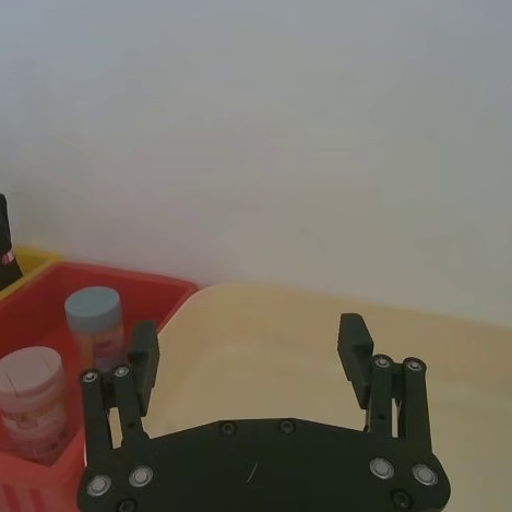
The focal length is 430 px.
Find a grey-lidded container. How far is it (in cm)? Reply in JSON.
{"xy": [94, 310], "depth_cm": 38.1}
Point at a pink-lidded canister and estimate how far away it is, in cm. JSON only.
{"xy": [28, 381], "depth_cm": 30.1}
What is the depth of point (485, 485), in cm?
30.1
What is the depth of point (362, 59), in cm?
32.5
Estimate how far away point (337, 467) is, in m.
0.102
